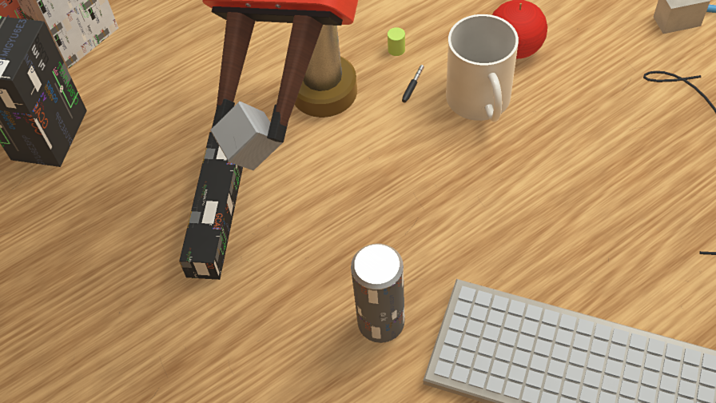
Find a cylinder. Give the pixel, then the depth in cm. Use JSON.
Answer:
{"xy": [396, 41], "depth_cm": 121.2}

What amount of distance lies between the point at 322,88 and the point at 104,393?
0.460m

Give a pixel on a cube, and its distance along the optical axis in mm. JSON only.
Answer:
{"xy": [244, 136], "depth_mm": 784}

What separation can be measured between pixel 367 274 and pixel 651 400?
1.068 feet

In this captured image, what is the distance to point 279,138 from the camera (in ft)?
2.585

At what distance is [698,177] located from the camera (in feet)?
3.604

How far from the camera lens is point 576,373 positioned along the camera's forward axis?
94.9 centimetres

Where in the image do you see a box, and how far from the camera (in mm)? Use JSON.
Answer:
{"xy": [35, 95], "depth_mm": 1074}

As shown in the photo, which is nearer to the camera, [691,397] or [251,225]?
[691,397]

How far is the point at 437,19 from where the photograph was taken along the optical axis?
127.1 cm

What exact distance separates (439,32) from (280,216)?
1.201ft

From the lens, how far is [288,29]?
4.186ft

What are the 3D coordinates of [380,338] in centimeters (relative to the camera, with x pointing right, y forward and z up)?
(2.5, 98.5, -15.1)

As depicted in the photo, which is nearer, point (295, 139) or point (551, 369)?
point (551, 369)

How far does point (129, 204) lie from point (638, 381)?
25.09 inches

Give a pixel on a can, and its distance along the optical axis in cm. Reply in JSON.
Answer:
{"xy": [379, 292], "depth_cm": 89.5}

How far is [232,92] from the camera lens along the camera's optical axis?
2.715 ft

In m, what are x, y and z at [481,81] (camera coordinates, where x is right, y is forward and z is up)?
(0.152, 1.103, 0.147)

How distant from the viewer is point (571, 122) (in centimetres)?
115.6

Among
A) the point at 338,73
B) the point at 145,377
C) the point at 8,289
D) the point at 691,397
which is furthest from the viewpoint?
the point at 338,73

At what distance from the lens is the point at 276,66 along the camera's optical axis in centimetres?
123.7
